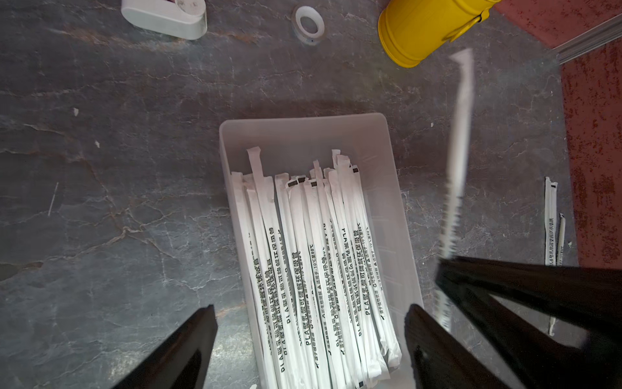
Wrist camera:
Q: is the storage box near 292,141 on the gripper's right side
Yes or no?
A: No.
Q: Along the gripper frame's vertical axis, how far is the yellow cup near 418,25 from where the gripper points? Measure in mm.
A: Up by 142 millimeters.
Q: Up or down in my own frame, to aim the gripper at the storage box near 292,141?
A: Up.
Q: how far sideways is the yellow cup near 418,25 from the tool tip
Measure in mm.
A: Right by 142 millimeters.
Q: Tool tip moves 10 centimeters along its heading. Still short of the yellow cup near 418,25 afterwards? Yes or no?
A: Yes.
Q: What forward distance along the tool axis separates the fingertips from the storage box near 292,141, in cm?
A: Roughly 19 centimeters.
